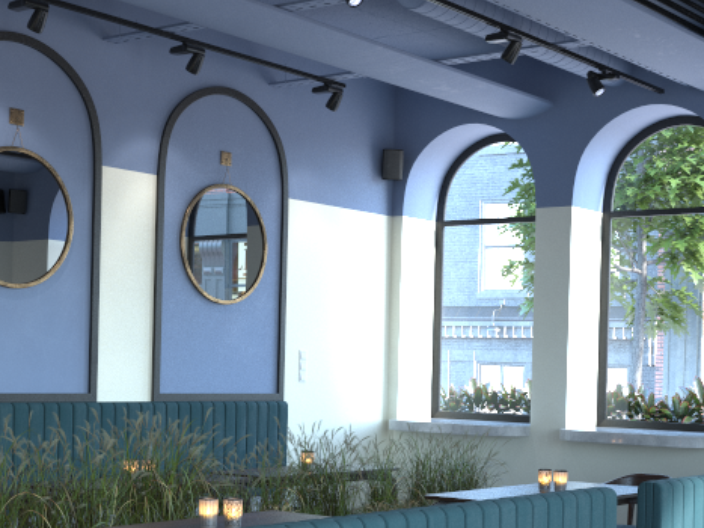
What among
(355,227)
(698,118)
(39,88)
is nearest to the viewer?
(39,88)

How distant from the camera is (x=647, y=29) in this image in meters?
7.80

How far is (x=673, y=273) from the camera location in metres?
10.1

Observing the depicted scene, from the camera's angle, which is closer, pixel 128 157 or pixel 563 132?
pixel 128 157

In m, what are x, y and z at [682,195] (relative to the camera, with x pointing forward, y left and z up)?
(10.09, -2.50, 0.52)

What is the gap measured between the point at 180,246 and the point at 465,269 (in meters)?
2.90

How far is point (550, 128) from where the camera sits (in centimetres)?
1030

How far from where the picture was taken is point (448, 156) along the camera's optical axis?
11.3 meters

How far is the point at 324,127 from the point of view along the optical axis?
10587 mm

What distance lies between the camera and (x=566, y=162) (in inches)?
401

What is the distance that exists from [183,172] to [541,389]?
10.3ft

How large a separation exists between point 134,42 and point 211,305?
186cm

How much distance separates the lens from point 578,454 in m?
9.90

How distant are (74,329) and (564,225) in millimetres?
3770

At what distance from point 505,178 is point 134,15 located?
3479 millimetres

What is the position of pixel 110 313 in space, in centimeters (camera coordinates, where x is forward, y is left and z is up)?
(887, 157, -33)

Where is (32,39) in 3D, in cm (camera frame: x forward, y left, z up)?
(846, 194, 135)

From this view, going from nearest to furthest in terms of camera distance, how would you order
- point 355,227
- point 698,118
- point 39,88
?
point 39,88
point 698,118
point 355,227

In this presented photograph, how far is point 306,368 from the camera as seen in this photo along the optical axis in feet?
33.9

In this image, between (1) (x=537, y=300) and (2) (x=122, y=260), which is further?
(1) (x=537, y=300)

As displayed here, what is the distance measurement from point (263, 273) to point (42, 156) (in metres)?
2.08

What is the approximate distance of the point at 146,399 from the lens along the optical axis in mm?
9077

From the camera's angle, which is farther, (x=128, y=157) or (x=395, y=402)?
(x=395, y=402)
